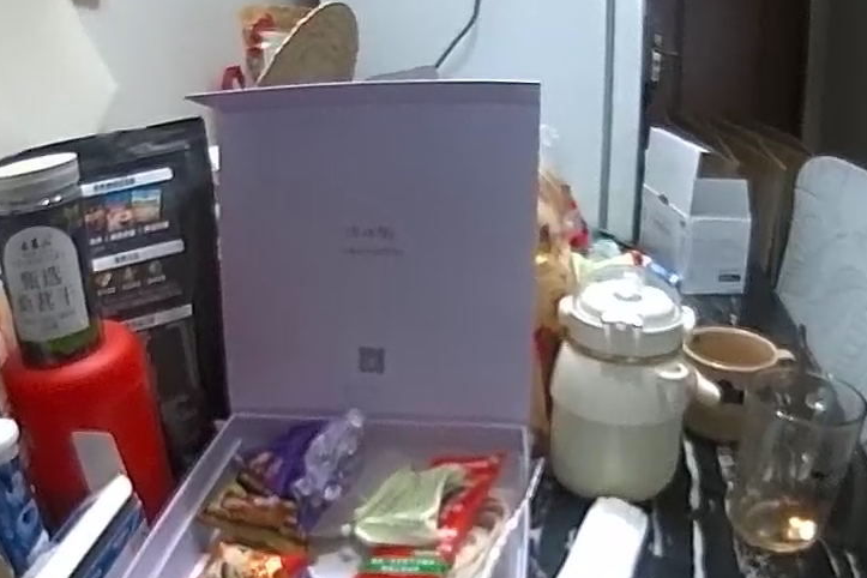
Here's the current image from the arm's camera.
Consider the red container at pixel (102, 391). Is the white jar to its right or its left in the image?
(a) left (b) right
(b) right
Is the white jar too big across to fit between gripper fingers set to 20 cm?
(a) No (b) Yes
(a) No
